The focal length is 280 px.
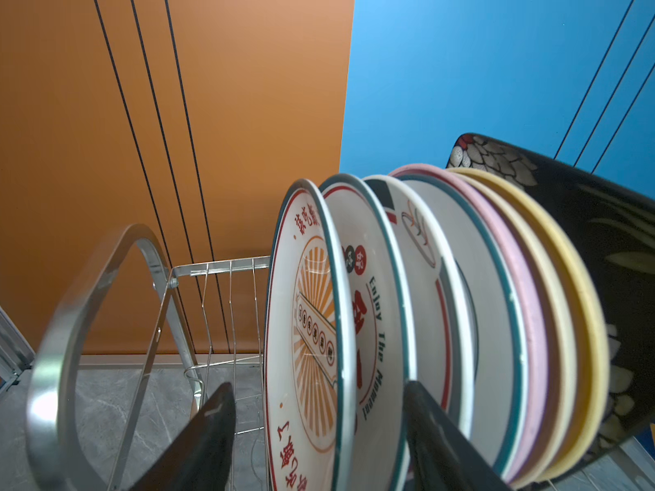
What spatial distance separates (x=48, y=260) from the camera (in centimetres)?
44.3

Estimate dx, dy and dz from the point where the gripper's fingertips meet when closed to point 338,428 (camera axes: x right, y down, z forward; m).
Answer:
(0.008, 0.014, 0.005)

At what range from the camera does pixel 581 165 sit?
42.9 cm

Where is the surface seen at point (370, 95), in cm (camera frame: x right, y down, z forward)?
(5.4, -18.1, 35.1)

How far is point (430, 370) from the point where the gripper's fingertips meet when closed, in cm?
6.0

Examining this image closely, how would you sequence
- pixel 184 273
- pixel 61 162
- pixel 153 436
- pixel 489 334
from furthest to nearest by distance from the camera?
pixel 153 436
pixel 61 162
pixel 184 273
pixel 489 334

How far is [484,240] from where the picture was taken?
131 millimetres

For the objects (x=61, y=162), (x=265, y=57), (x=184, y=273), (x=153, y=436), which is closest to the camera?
(x=184, y=273)

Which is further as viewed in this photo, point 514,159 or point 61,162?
point 61,162

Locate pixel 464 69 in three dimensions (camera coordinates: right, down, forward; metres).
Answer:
(0.171, -0.206, 0.344)

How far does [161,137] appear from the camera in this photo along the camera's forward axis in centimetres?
35.6

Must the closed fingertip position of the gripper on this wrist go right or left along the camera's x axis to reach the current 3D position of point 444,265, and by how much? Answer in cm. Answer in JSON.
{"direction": "right", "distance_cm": 5.4}

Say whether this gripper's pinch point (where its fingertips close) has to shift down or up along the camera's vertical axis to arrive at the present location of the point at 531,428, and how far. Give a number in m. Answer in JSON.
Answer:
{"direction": "down", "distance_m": 0.022}

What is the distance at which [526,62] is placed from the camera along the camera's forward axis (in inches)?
13.60

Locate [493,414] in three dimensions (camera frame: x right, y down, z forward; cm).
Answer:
(6.9, 6.6, 11.9)

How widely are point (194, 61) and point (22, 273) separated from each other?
1.509 feet

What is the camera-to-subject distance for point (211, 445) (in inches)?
2.90

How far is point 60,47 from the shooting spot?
295 mm

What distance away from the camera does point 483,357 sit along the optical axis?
12.3 cm

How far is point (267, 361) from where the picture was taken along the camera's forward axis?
0.820ft

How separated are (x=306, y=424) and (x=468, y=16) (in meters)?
0.419

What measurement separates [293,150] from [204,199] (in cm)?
15.2

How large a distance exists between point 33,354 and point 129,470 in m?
0.351

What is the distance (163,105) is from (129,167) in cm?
10.1

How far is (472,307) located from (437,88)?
32.0 cm

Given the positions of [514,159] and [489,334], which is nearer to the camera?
[489,334]

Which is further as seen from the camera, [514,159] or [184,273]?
[184,273]
